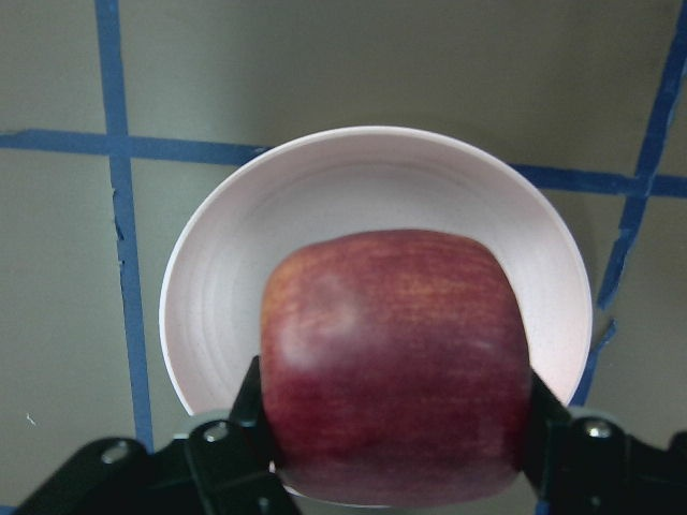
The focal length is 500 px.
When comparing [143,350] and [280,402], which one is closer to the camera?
[280,402]

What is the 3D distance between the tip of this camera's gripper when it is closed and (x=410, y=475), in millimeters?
48

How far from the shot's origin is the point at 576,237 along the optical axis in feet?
0.779

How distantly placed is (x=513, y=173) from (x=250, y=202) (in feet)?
0.366

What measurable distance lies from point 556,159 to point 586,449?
0.156 m

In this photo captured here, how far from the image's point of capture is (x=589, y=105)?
216 millimetres

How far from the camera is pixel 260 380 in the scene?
0.131m

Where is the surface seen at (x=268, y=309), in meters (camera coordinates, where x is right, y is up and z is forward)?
(-0.021, -0.014, 0.127)

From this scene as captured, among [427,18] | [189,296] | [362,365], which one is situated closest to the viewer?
[362,365]

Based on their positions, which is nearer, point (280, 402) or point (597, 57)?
point (280, 402)

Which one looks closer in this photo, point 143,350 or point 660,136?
point 660,136

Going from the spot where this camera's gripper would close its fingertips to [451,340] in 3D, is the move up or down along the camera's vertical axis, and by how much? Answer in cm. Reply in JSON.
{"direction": "up", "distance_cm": 2.0}

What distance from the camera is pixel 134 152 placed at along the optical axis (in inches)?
9.09

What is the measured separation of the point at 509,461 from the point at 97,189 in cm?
21.4

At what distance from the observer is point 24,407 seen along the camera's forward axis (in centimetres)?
28.6

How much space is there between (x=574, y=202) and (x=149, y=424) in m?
0.256

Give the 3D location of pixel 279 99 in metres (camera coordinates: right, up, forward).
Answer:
(-0.032, 0.069, 0.220)

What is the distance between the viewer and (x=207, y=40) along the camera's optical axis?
0.697ft

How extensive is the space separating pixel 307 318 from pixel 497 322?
0.144 ft

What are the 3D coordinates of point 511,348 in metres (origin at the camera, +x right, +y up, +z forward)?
(0.037, -0.021, 0.116)

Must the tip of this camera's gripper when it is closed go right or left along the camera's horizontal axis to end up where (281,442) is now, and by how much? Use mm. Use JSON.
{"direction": "left", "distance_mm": 28}

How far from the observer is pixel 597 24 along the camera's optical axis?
205mm

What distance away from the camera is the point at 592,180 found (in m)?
0.227

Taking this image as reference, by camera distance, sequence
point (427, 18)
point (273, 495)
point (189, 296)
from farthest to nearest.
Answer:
point (189, 296) > point (427, 18) > point (273, 495)

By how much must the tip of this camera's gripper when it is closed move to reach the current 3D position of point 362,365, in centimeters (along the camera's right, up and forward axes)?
(-0.9, 1.5, -5.0)

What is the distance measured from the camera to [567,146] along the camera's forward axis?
22.3 cm

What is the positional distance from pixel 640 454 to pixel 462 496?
4.1 centimetres
